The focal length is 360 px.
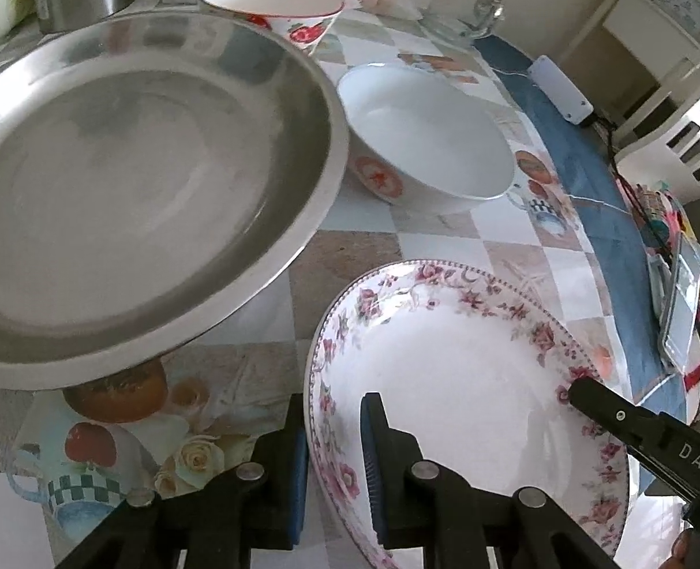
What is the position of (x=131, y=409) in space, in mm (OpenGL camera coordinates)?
(-94, -52, -124)

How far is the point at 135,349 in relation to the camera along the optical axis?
3.22 inches

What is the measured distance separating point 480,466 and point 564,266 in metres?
0.185

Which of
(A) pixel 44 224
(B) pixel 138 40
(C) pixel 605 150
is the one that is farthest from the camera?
(C) pixel 605 150

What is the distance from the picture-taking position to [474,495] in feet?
0.215

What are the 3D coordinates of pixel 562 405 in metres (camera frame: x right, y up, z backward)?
(0.125, -0.068, -0.171)

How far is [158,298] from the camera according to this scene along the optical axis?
123 millimetres

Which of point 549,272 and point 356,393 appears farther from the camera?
point 549,272

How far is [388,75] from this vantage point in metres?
0.200

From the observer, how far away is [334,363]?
5.29 inches

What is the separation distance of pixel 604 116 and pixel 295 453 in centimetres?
86.2

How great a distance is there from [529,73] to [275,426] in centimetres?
58.3

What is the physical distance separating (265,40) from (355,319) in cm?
16.7

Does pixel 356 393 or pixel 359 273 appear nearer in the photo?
pixel 356 393

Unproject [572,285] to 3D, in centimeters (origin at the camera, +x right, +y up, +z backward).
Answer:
(18.2, 0.2, -24.8)

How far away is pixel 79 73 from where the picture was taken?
0.146m

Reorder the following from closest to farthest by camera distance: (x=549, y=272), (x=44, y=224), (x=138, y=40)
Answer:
(x=44, y=224) → (x=138, y=40) → (x=549, y=272)

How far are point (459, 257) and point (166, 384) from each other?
0.180 m

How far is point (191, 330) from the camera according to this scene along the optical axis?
0.295ft

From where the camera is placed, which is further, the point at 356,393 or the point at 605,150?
the point at 605,150

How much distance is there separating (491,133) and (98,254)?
0.760ft

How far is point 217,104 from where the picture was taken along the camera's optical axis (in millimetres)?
173

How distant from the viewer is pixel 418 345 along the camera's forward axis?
17.1 centimetres
